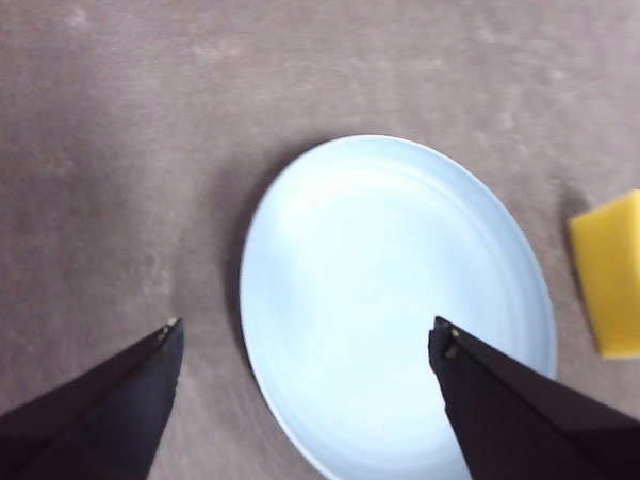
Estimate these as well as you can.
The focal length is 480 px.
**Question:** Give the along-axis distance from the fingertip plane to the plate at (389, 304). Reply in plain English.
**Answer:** Something like 14.7 centimeters.

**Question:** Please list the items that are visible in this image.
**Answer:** Plate, yellow block-like object, gripper fingers, brownish-grey surface.

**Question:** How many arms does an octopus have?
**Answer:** An octopus has eight arms.

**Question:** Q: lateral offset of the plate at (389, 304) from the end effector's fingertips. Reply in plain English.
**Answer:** Looks like 5.0 centimeters to the right.

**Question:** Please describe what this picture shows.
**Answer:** A pale blue plate rests on a brownish-grey surface between two dark gripper fingers, with a yellow block-like object at the right edge.

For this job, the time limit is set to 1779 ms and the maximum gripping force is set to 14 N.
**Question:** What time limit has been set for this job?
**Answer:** The time limit has been set to 1779 ms.

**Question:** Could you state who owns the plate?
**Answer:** The owner of the plate cannot be determined from the photo.

